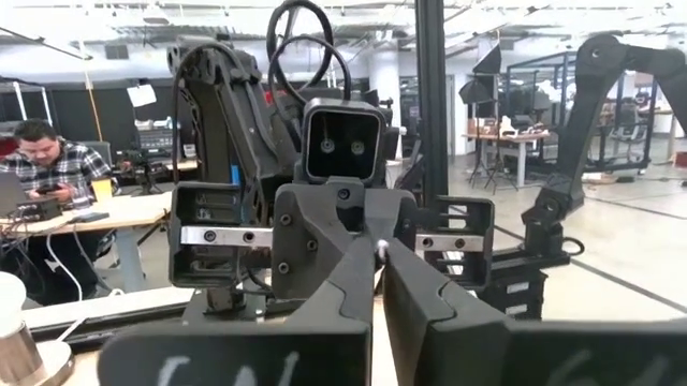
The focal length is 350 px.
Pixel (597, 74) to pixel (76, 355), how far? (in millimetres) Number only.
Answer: 885
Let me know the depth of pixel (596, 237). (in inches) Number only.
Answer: 117.7
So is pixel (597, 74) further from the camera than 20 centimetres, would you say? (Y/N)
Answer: Y
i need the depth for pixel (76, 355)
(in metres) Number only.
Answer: 0.483
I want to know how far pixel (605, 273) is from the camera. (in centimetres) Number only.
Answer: 233.8
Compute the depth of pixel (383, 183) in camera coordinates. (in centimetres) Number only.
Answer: 22.7
